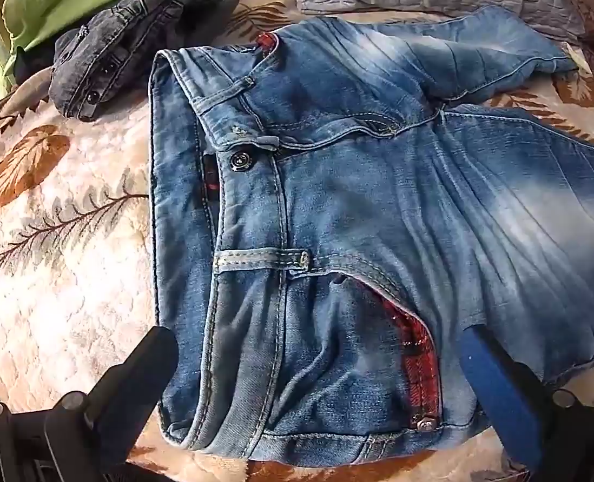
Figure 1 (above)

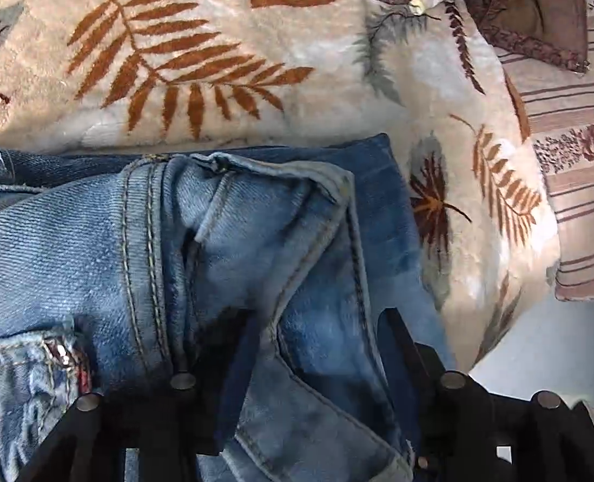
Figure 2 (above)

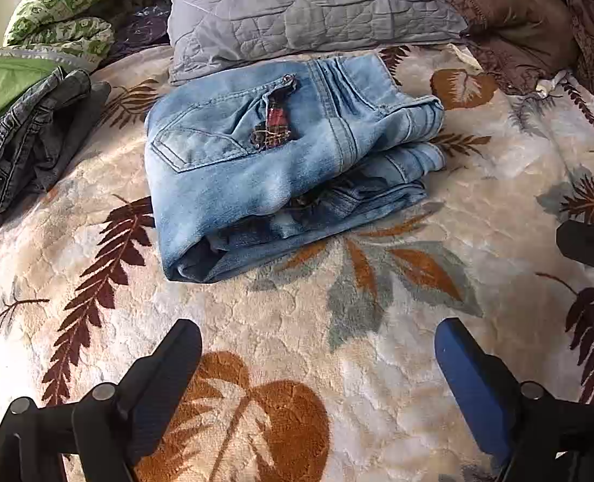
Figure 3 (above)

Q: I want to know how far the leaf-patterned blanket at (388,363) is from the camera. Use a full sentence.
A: From the look of it, the leaf-patterned blanket at (388,363) is 18.2 centimeters from the camera.
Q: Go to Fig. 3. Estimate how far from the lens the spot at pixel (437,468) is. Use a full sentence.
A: Measured from the camera, the spot at pixel (437,468) is 14.6 centimeters away.
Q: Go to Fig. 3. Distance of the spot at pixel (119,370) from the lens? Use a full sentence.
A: Measured from the camera, the spot at pixel (119,370) is 18.4 centimeters away.
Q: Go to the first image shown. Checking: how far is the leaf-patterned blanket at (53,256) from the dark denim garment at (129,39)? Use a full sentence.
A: The leaf-patterned blanket at (53,256) and the dark denim garment at (129,39) sit about 22.5 centimeters from each other.
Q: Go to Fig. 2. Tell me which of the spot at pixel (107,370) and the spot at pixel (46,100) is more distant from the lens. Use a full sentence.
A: Of the spot at pixel (107,370) and the spot at pixel (46,100), the more remote from the camera is the spot at pixel (46,100).
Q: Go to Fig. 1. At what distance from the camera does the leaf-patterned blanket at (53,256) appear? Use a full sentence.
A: The distance between the camera and the leaf-patterned blanket at (53,256) comes out to 20.7 centimeters.
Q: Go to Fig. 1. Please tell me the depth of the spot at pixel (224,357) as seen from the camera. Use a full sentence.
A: In camera coordinates, the spot at pixel (224,357) has a depth of 14.7 centimeters.
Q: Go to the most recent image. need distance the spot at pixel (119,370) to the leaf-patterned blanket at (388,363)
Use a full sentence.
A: The Euclidean distance from the spot at pixel (119,370) to the leaf-patterned blanket at (388,363) measures 17.0 centimeters.
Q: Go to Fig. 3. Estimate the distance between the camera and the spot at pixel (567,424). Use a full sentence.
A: The camera sees the spot at pixel (567,424) at a depth of 5.1 centimeters.
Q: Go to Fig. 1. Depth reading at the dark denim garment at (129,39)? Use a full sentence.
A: Relative to the camera, the dark denim garment at (129,39) sits at a depth of 26.5 centimeters.
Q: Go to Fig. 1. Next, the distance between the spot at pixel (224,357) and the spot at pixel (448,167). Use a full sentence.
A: The distance of the spot at pixel (224,357) from the spot at pixel (448,167) is about 19.5 centimeters.
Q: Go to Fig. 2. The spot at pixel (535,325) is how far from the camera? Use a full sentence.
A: The distance from the camera to the spot at pixel (535,325) is 111.2 centimeters.
